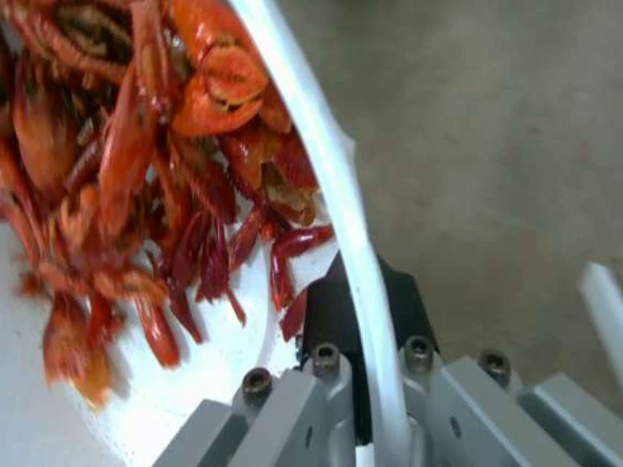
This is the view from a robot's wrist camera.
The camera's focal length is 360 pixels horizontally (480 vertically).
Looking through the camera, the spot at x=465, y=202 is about 79.7 cm away.
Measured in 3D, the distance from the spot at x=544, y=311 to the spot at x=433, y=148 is 37.8 cm.
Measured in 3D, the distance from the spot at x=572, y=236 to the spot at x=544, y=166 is 12.9 cm.
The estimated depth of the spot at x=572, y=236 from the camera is 73.1 cm.
